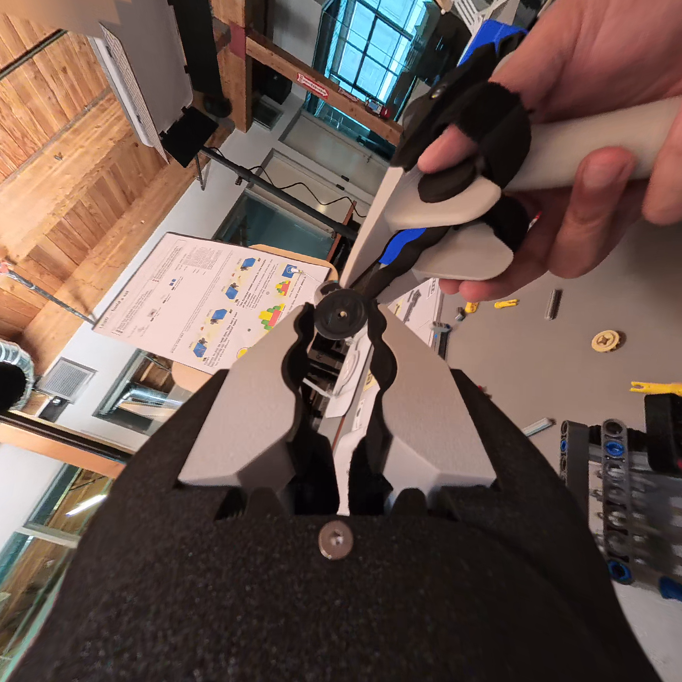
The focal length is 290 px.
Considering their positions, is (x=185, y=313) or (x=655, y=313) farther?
(x=185, y=313)

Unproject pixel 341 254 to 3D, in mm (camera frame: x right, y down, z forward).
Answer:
(7, -689, 2288)

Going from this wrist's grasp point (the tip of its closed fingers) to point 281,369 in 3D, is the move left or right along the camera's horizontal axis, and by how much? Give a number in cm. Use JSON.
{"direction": "left", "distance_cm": 1.9}

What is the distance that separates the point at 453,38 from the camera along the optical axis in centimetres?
451.4

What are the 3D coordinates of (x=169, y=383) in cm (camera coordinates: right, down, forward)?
(-268.8, 66.4, 447.8)

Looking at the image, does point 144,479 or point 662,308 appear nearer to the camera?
point 144,479

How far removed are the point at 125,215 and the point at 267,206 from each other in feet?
6.374

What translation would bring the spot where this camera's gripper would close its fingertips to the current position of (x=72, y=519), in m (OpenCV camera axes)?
(-3.179, 2.129, 3.237)

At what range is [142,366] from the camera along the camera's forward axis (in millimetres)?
4088

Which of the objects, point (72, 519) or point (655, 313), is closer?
point (655, 313)

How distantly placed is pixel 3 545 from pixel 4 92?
153.96 inches

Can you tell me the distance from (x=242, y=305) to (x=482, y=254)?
1.679 ft

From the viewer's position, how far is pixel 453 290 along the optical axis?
170 millimetres

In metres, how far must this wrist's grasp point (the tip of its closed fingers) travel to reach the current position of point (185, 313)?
0.540

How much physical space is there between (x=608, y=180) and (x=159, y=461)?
17.3 centimetres

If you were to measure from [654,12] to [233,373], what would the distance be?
186mm

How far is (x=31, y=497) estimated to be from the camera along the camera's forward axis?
2858 millimetres

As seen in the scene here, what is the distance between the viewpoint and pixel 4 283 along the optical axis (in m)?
2.707

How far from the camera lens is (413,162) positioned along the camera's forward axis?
138 mm

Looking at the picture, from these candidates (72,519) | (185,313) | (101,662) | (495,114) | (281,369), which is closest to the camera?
(101,662)

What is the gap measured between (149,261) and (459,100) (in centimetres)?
74.8

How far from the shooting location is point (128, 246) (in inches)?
146.75

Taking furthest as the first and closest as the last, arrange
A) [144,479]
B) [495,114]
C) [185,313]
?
[185,313]
[495,114]
[144,479]

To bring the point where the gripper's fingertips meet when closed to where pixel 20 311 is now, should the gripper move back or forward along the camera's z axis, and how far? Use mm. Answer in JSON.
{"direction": "forward", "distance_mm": 2845}

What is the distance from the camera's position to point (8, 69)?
2011mm

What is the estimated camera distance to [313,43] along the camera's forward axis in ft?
14.679

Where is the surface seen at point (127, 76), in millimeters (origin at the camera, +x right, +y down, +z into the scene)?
(-392, -485, 524)
